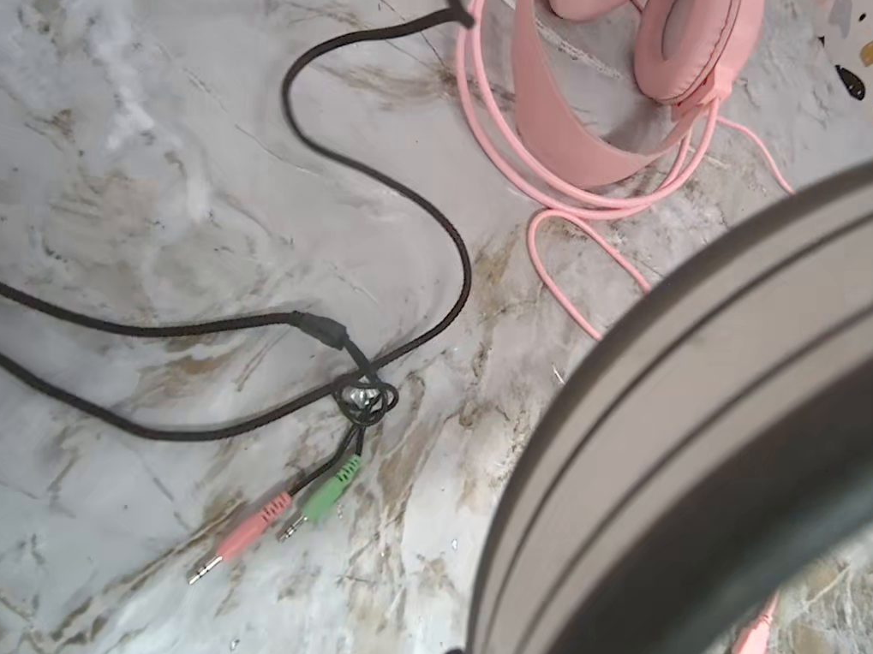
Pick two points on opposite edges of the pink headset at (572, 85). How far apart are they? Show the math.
Actual size ≈ 18.8 cm
Endpoints: (460, 92), (736, 76)
Size in the image = √((736 - 460)² + (92 - 76)²) = 276 px
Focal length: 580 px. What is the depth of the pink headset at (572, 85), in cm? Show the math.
Depth = focal length × actual size / size in the image = 580 × 18.8 / 276 = 39.5 cm
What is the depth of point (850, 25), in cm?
63.7
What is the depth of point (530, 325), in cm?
34.6
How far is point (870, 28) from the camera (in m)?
0.62
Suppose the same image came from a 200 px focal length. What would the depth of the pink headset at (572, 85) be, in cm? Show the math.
Depth = focal length × actual size / size in the image = 200 × 18.8 / 276 = 13.6 cm
